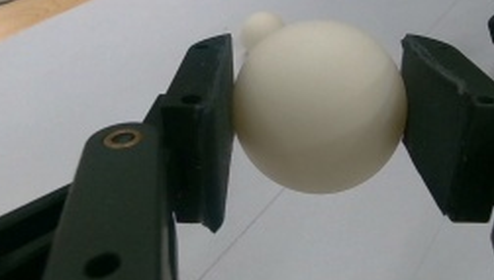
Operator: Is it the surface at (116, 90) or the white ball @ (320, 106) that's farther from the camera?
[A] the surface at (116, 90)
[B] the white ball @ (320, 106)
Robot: [A]
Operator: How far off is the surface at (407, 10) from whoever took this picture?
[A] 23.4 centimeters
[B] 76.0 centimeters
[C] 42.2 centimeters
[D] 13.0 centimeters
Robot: [C]
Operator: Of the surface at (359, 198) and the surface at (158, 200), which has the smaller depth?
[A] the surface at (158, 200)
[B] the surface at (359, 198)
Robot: [A]
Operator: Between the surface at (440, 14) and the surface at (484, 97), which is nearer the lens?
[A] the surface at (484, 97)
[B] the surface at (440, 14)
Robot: [A]
